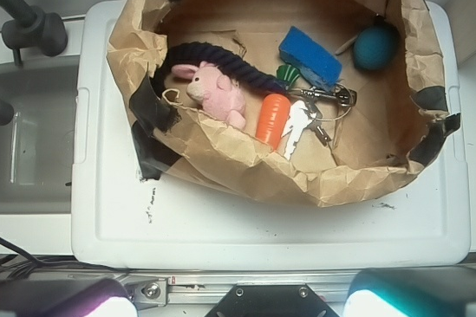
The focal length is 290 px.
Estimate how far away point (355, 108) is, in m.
0.293
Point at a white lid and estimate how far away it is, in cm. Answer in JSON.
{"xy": [263, 226], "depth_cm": 28.4}
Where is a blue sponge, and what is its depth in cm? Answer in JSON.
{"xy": [310, 55], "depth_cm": 27.9}
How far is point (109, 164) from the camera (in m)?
0.291
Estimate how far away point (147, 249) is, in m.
0.283
